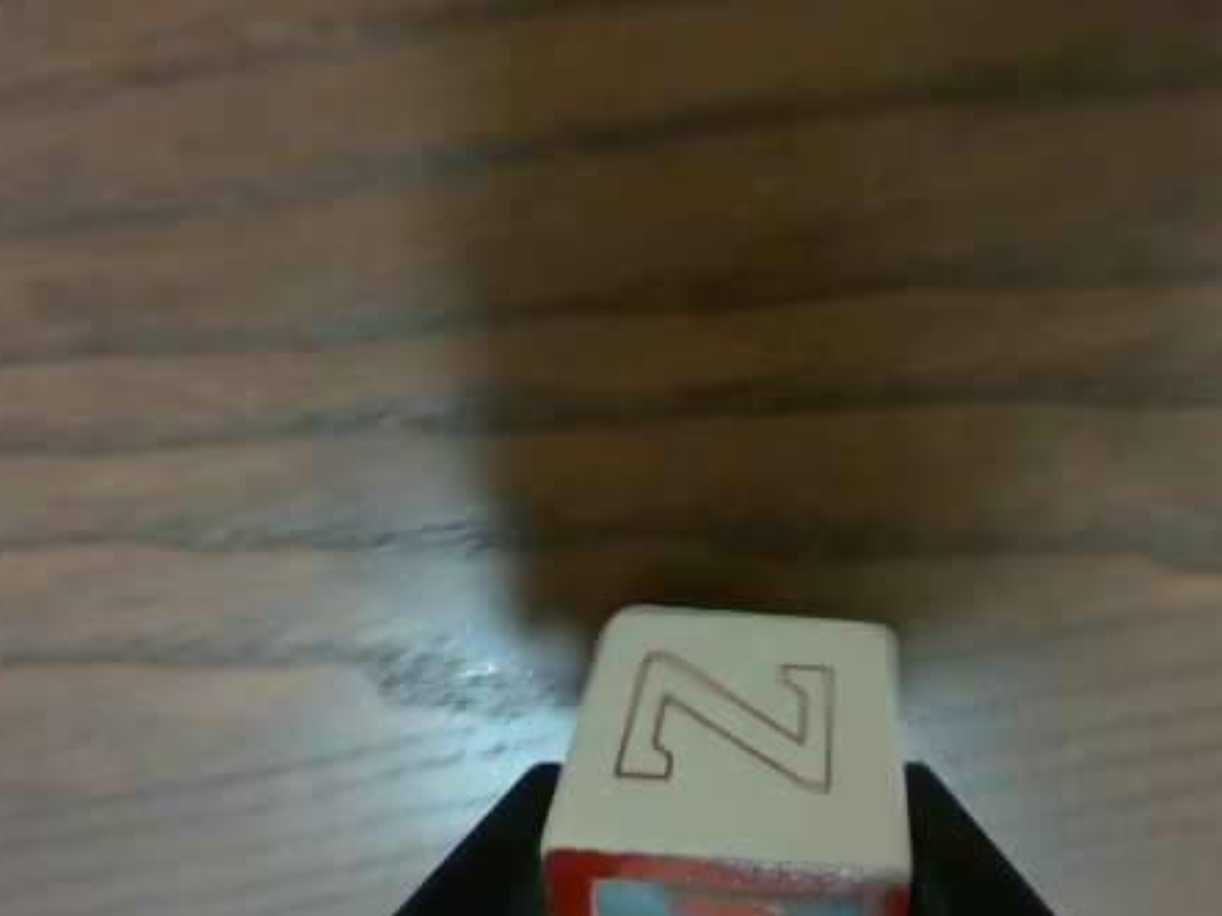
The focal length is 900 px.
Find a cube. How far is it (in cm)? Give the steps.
Position in the image: (724, 831)
Opposite edges: (555, 800), (903, 800)
Apparent size = 903 - 555 = 348 px
Actual size ≈ 2.9 cm
Depth = focal length * actual size / apparent size = 900 * 2.9 / 348 = 7.5 cm
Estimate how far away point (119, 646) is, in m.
0.106
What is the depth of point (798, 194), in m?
0.090
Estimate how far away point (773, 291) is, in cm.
9.3
